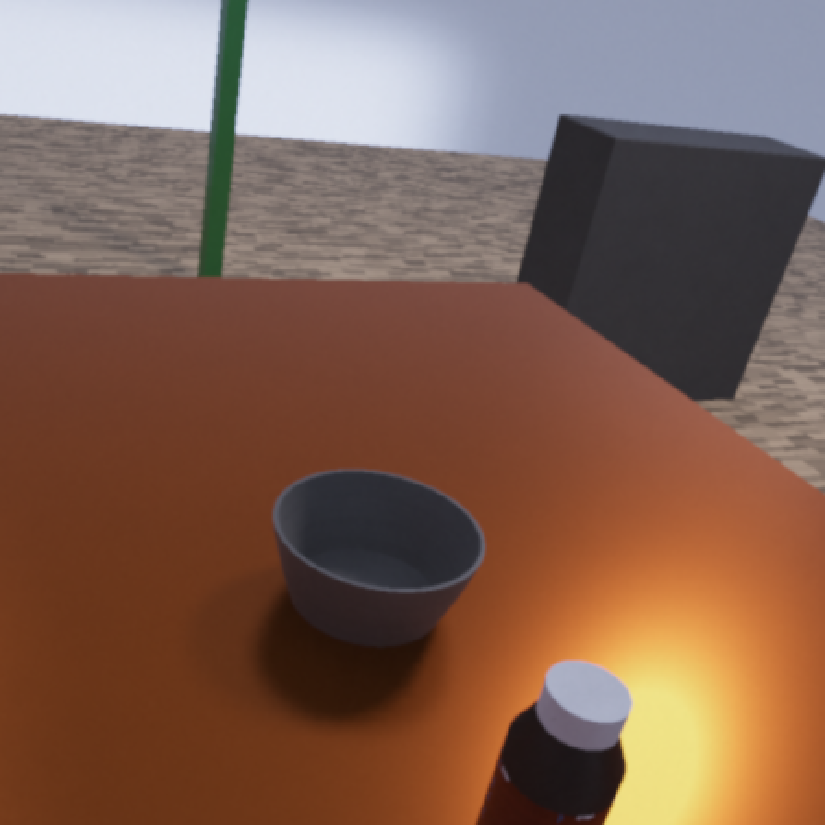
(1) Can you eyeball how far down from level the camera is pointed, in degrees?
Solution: 26
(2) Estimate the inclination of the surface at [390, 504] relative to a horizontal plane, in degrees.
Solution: 74
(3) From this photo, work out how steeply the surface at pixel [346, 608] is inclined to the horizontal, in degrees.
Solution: 73
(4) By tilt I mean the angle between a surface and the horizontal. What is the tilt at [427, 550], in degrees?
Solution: 71
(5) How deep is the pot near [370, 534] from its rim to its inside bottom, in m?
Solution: 0.043
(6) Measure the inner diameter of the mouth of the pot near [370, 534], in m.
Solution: 0.104
